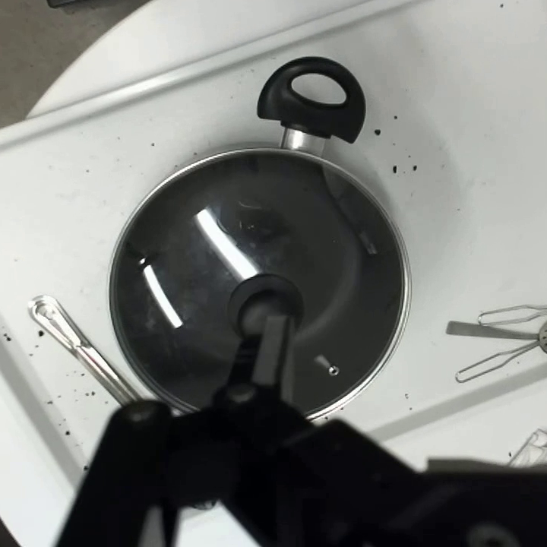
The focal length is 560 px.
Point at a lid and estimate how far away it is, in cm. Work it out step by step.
Location: (262, 217)
Edge pixels: (112, 273), (405, 287)
Apparent size = sqrt((405 - 112)^2 + (287 - 273)^2) = 293 px
Physical size: about 25.5 cm
Depth = focal length * physical size / apparent size = 560 * 25.5 / 293 = 48.7 cm
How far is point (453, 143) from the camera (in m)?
0.558
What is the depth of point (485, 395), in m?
0.650
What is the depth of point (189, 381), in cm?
51.2
